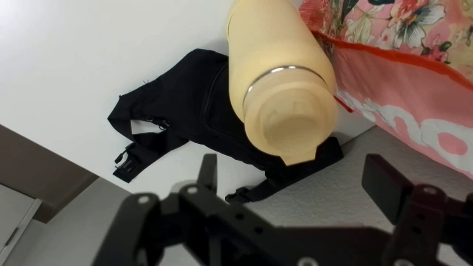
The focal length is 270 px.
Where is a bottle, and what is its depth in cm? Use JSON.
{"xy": [281, 86], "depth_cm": 18.1}
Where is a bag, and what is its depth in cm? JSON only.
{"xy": [181, 102], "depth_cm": 38.9}
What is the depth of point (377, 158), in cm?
14.8
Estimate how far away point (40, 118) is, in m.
0.457
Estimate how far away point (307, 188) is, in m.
0.549
